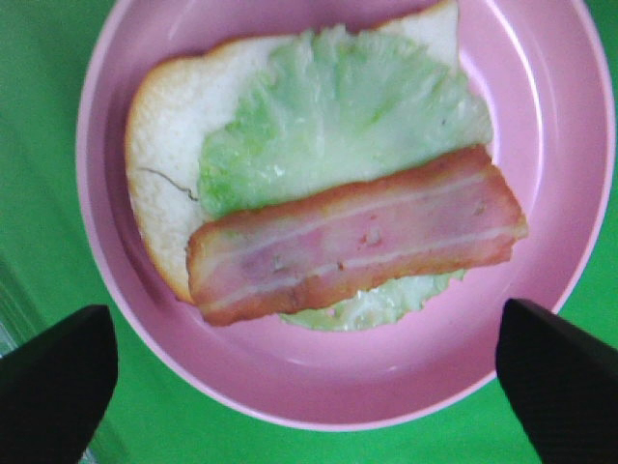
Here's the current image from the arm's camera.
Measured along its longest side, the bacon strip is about 13.6 centimetres.
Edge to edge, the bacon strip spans 4.4 centimetres.
